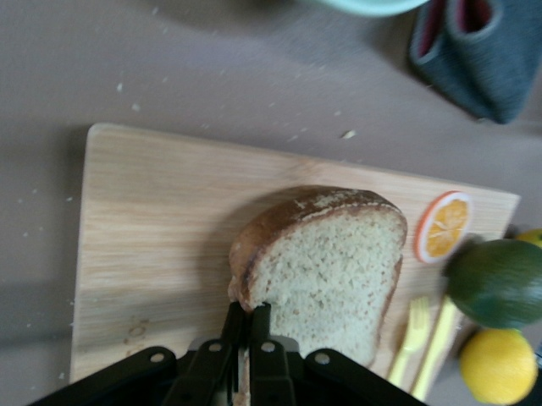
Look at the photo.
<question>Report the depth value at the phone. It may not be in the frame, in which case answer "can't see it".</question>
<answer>can't see it</answer>
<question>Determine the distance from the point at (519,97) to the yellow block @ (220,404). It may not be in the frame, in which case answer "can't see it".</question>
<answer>can't see it</answer>
<question>Any wooden cutting board in view?</question>
<answer>Yes</answer>
<question>whats closer to the camera the point at (333,64) or the orange slice
It may not be in the frame, in which case answer "can't see it".</question>
<answer>The point at (333,64)</answer>
